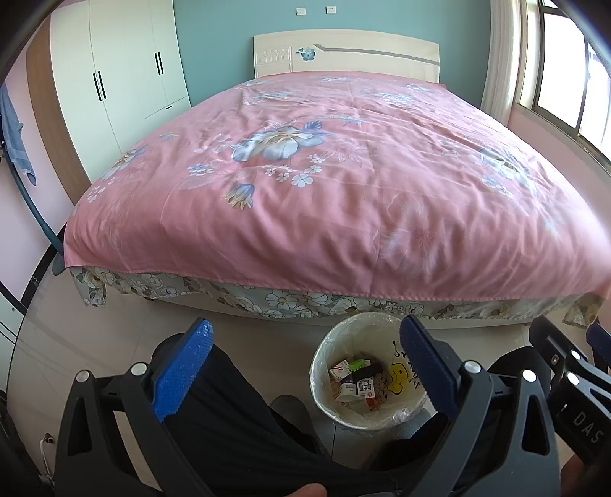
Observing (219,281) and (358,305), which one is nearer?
(219,281)

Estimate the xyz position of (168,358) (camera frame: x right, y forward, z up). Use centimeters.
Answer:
(-5.5, 7.3, -4.1)

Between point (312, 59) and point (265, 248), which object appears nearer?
point (265, 248)

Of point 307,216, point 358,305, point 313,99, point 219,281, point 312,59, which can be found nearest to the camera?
point 307,216

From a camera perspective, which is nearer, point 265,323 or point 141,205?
point 141,205

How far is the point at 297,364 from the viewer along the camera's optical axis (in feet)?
2.335

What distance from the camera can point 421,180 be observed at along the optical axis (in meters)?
0.346

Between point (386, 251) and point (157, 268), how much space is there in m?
0.433

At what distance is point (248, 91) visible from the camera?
45.96 inches

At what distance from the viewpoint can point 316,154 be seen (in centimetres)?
42.4

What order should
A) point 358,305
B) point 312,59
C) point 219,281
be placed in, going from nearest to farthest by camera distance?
1. point 219,281
2. point 358,305
3. point 312,59

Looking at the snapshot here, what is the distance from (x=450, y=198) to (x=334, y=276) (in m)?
0.231

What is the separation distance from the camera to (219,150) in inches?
19.52

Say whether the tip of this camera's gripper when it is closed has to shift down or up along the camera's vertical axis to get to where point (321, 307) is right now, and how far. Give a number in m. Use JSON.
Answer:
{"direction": "down", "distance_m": 0.071}

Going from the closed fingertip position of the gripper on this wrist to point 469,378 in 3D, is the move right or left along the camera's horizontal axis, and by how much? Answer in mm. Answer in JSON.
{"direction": "right", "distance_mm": 56}

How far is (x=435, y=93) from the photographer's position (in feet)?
3.833

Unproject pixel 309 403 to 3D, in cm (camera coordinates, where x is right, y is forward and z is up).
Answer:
(0.5, 61.5, -45.9)

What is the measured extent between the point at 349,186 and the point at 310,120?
364 millimetres

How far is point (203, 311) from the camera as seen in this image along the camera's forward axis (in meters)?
0.849

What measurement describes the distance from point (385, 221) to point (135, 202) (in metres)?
0.473

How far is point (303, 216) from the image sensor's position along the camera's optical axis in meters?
0.332

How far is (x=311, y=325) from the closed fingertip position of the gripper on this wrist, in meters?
0.709

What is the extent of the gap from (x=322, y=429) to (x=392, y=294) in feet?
1.592

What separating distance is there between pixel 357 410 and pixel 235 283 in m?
0.478

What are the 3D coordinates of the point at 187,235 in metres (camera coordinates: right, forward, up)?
(-0.198, 0.347, 0.031)

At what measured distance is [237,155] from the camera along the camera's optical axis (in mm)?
471

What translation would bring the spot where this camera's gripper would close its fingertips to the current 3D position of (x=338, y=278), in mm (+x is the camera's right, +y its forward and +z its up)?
(47, 234, -3)
